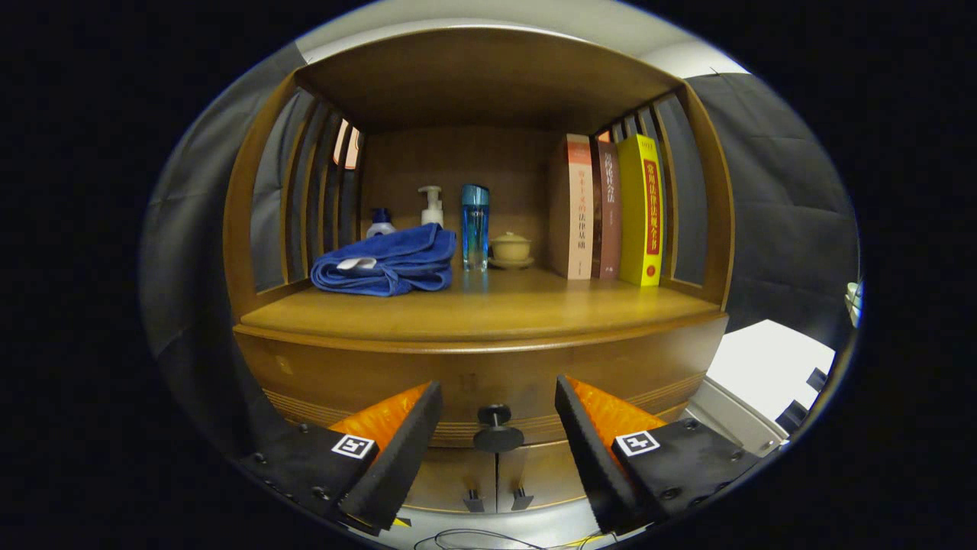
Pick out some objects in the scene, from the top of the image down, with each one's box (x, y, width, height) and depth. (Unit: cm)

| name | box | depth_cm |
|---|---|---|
| yellow book | [617, 134, 46, 152] | 31.6 |
| dark brown book | [592, 141, 29, 138] | 37.6 |
| blue bottle | [461, 184, 28, 87] | 45.6 |
| white pump bottle | [418, 186, 25, 42] | 47.8 |
| blue towel | [310, 223, 146, 73] | 29.0 |
| beige lidded cup | [490, 231, 41, 30] | 46.5 |

